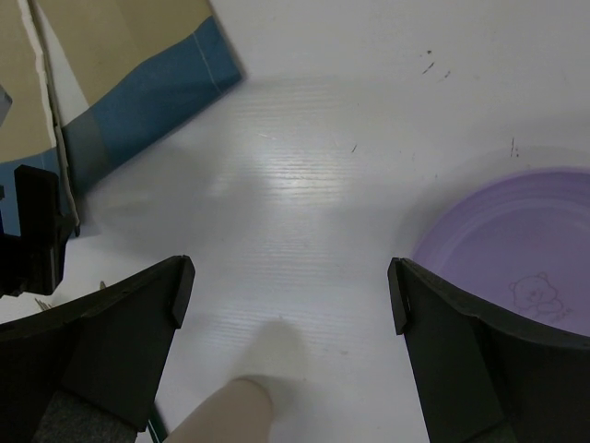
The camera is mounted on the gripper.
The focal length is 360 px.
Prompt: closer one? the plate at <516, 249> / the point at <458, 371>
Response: The point at <458, 371>

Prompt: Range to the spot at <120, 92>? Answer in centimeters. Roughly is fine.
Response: Approx. 33 cm

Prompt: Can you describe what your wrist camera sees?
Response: I see a white, slightly marked surface with a purple, round-edged dish on the right that has a faint bear drawing on it. A tan and blue piece of fabric lies at the upper left, and a rounded beige object pokes in at the bottom between two dark jaws. Part of something dark green also shows near the lower left.

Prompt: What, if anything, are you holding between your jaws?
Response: Nothing that I can see.

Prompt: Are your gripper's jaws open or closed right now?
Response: Wide open.

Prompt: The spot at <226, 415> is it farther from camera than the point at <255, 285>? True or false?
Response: False

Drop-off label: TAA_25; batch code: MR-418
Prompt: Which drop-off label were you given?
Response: The drop-off label is TAA_25.

